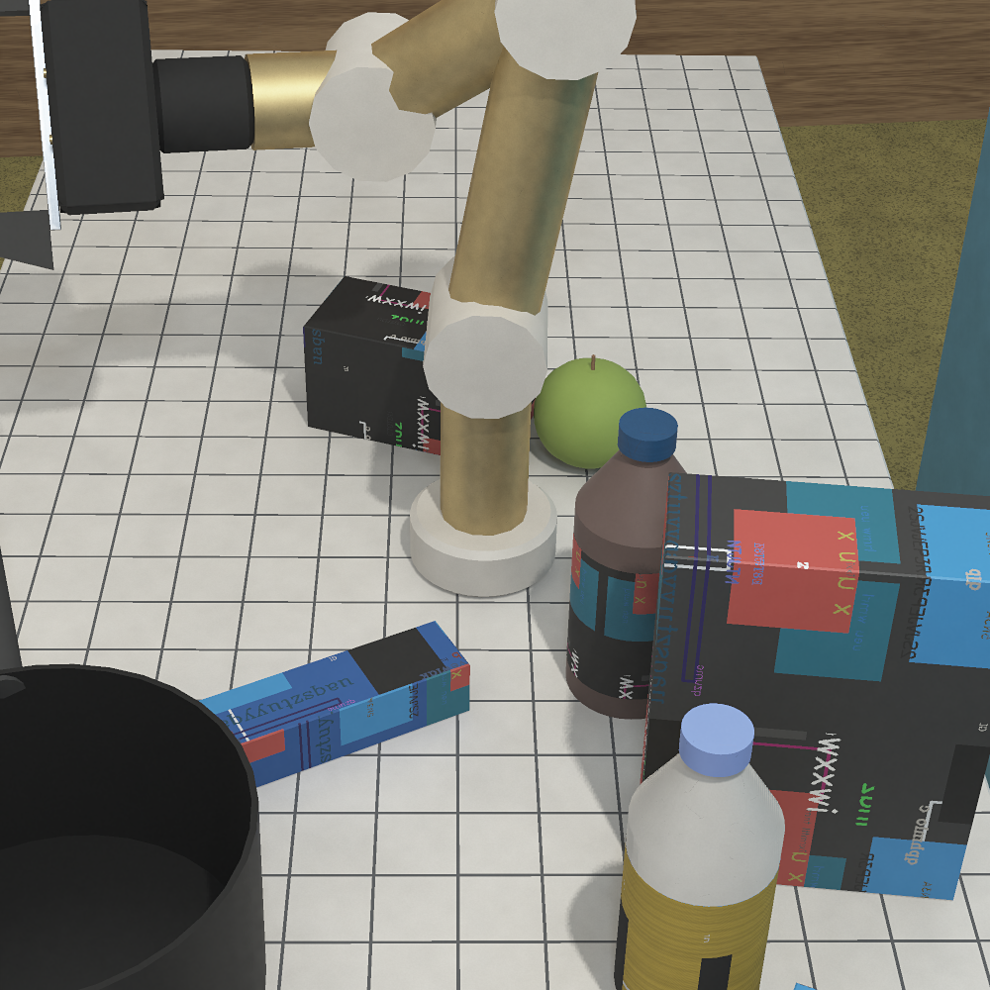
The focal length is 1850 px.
Q1. The box at (835, 665) is how far from the camera?
1. 67.1 in
2. 16.1 in
3. 32.8 in
A1. 3

Q2. Pixel (771, 55) is how far from the camera?
1. 51.1 in
2. 85.7 in
3. 240.8 in
4. 143.7 in
A2. 4

Q3. Pixel (847, 892) is how far from the camera?
1. 19.0 in
2. 36.3 in
A3. 2

Q4. Pixel (470, 801) is how far from the camera?
1. 38.0 in
2. 180.5 in
3. 82.8 in
A4. 1

Q5. The bottle at (620, 567) is how far from the camera?
1. 37.6 in
2. 21.7 in
A5. 1

Q6. Pixel (317, 726) is how far from the camera?
1. 27.0 in
2. 38.0 in
A6. 2

Q7. Give me the depth of pixel (837, 566).
1. 77.7 in
2. 49.5 in
3. 31.6 in
A7. 3

Q8. Estimate depth: pixel (133, 944).
1. 18.0 in
2. 34.7 in
3. 9.4 in
A8. 2

